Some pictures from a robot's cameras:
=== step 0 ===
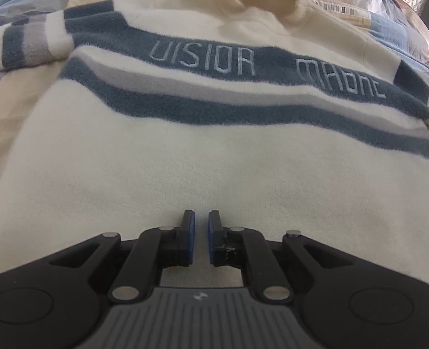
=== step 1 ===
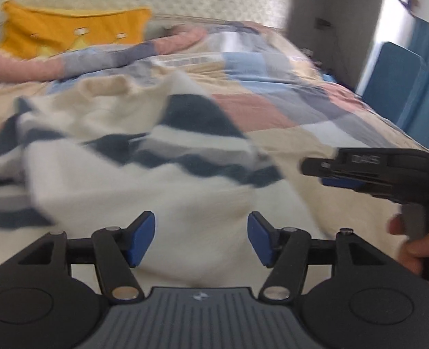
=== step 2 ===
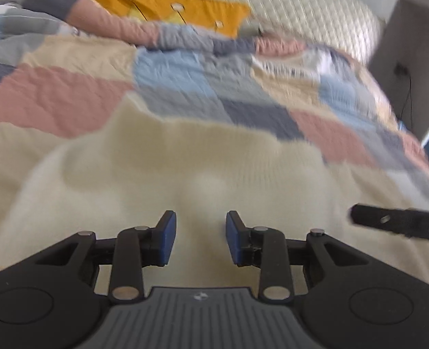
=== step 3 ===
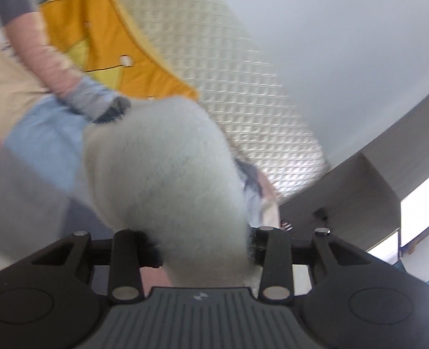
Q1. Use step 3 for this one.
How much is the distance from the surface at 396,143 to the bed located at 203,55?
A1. 130.0 centimetres.

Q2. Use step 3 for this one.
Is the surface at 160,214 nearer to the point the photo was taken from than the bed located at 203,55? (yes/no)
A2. Yes.

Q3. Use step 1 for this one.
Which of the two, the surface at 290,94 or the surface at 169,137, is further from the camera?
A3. The surface at 290,94.

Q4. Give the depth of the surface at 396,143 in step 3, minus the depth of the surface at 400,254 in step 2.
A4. 102.3 centimetres.

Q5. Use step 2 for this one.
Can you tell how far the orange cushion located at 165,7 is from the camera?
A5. 77.2 centimetres.

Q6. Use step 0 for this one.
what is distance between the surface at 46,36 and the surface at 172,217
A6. 30.1 centimetres.

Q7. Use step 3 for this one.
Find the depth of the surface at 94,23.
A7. 67.7 centimetres.

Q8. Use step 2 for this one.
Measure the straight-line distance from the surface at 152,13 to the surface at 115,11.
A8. 13.4 centimetres.

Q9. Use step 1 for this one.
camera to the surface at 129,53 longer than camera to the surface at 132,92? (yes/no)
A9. Yes.

